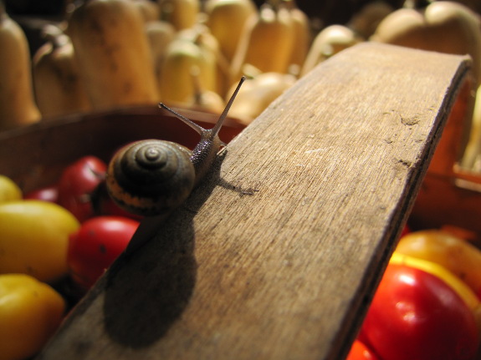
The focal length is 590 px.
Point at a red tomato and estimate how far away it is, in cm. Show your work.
Location: (98, 246)
Opposite edges: (72, 277), (124, 217)
Span in pixels = sqrt((124 - 72)^2 + (277 - 217)^2) = 79 px
True span ≈ 3.8 cm
Depth = focal length * true span / span in pixels = 590 * 3.8 / 79 = 28.4 cm
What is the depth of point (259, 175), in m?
0.212
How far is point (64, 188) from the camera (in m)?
0.346
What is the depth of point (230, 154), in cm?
22.4
